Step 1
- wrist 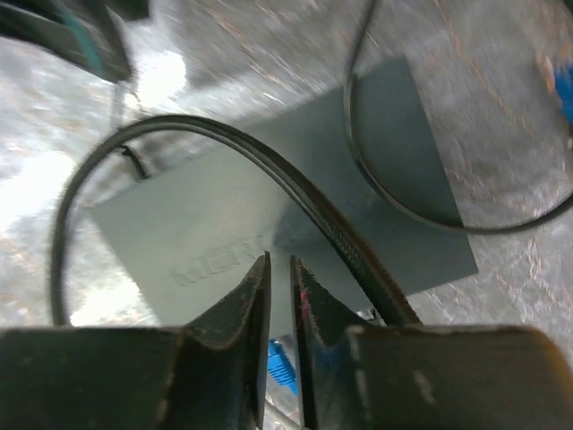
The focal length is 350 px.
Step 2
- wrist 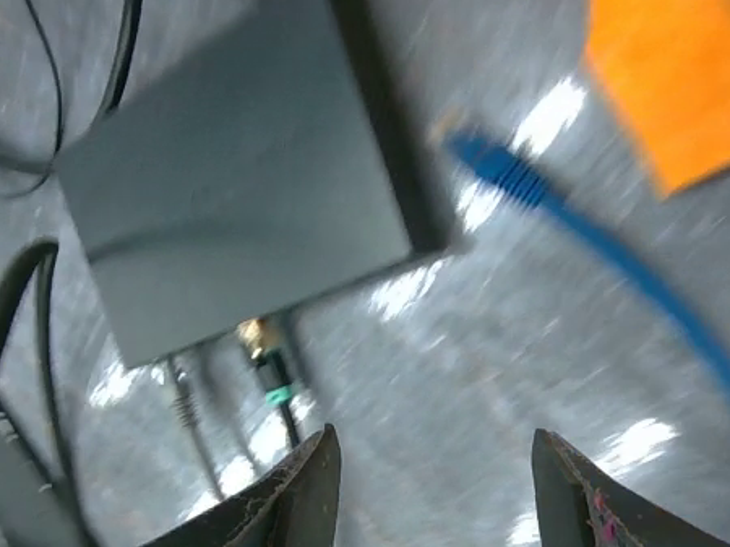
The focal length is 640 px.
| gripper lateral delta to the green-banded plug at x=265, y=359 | 0.07 metres to the left |
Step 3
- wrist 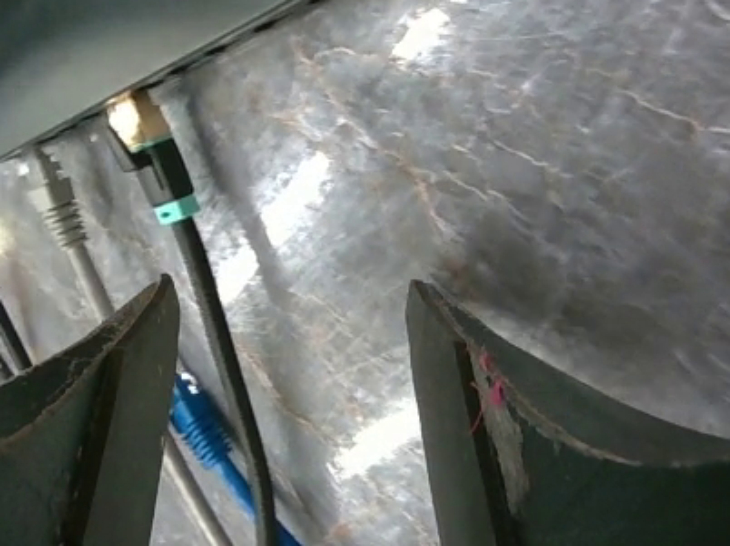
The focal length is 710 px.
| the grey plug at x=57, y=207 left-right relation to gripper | left |
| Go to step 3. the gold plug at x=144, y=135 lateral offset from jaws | 0.04 metres to the left |
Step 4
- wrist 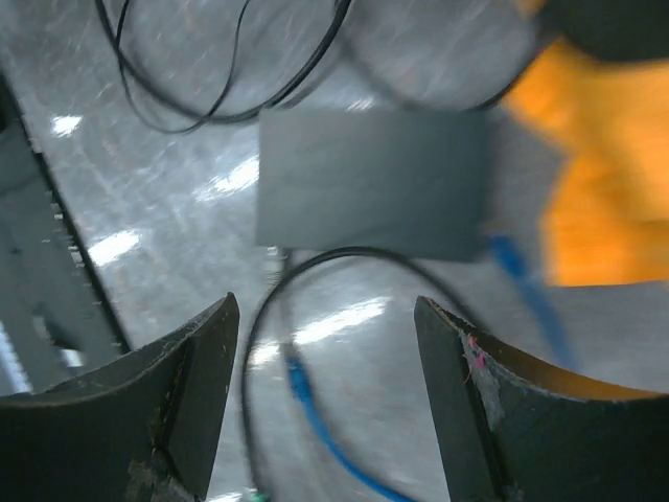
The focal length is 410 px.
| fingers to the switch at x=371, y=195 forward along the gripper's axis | 0.13 metres |
